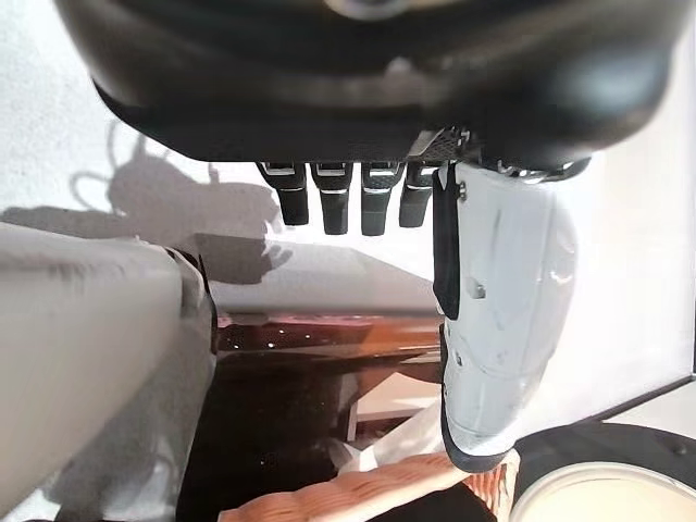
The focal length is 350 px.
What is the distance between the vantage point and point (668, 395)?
840mm

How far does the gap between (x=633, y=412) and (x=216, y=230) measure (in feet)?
3.091

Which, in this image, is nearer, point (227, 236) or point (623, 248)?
point (227, 236)

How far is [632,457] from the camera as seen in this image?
34.7 cm

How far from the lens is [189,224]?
454mm

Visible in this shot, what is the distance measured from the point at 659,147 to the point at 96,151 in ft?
3.812

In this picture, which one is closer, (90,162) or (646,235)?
(90,162)

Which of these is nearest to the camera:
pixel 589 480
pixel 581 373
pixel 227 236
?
pixel 589 480

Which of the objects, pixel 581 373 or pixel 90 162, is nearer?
pixel 90 162

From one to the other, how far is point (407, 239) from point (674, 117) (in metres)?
0.862

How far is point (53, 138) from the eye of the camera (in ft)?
1.286

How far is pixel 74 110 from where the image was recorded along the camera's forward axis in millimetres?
397

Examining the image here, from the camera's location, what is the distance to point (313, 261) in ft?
1.721

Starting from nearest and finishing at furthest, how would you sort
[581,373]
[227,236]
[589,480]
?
[589,480] < [227,236] < [581,373]

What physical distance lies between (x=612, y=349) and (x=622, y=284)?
151 millimetres

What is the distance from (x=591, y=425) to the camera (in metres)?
0.403

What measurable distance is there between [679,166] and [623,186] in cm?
27.9

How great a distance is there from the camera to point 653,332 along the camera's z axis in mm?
882

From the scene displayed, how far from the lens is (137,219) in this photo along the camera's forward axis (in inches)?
16.93

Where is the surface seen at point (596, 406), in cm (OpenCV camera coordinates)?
(52.9, 33.5, 77.9)

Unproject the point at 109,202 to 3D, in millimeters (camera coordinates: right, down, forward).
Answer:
(-294, -62, 417)

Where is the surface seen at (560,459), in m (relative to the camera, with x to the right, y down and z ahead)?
(0.211, 0.212, 0.365)
